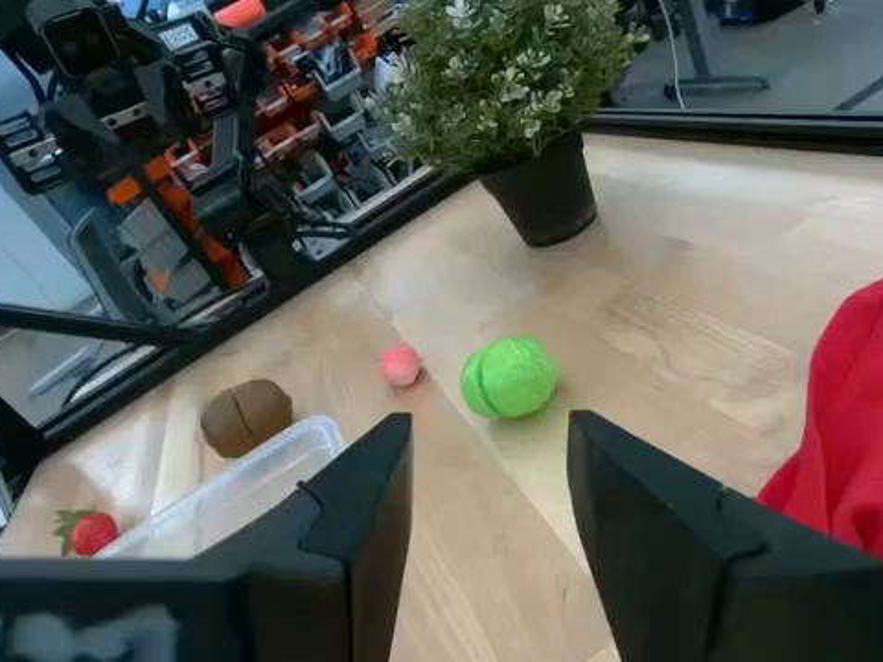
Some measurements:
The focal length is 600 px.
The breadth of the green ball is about 5.1 centimetres.
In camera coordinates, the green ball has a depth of 31.3 centimetres.
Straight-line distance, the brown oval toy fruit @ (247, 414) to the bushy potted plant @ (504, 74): 28.9 centimetres.
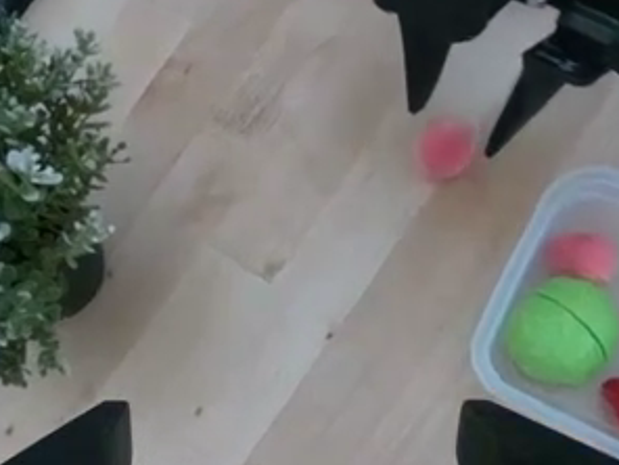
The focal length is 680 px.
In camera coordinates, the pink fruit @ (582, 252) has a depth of 33.5 centimetres.
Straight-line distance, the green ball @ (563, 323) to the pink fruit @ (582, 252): 4.5 centimetres.
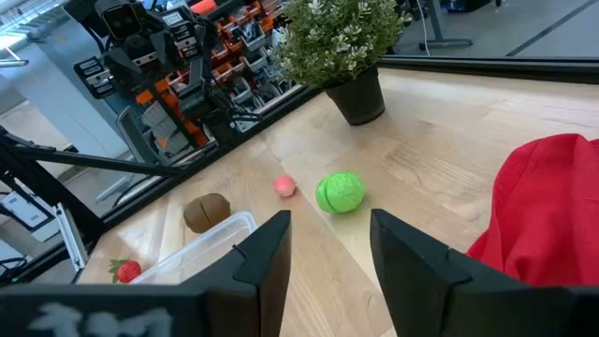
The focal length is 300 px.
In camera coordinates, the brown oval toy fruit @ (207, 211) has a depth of 42.6 centimetres.
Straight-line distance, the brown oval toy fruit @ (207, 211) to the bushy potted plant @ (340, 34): 29.4 centimetres.
